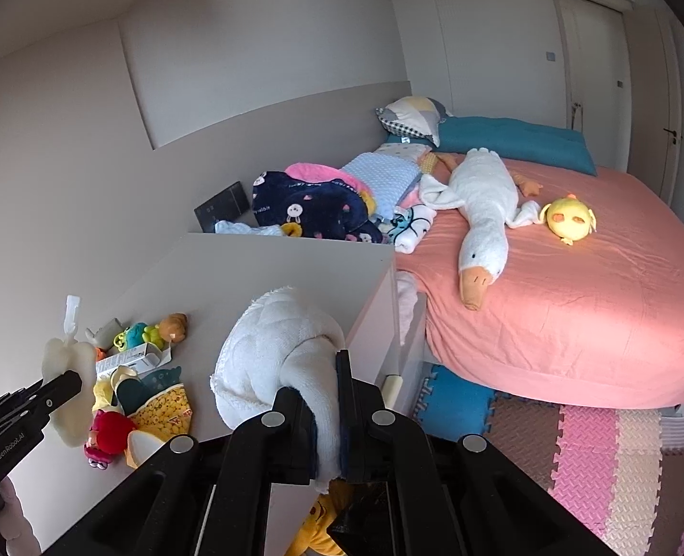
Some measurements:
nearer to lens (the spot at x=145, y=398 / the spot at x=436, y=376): The spot at x=145, y=398.
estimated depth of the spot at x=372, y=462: 65 millimeters.
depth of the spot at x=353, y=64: 1271 millimeters.
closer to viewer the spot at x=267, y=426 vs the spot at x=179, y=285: The spot at x=267, y=426.
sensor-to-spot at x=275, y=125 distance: 838 millimeters.
